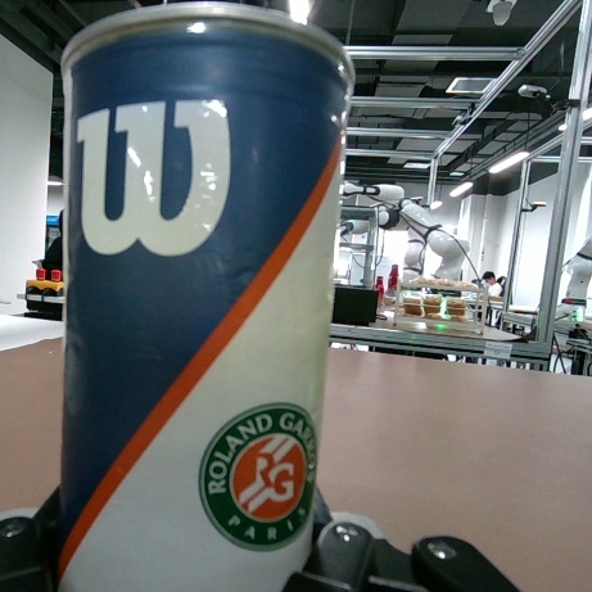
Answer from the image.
<question>distance from fingertips to the can located at (x=207, y=109)?
Options: 0.21 meters | 0.12 meters</question>
<answer>0.12 meters</answer>
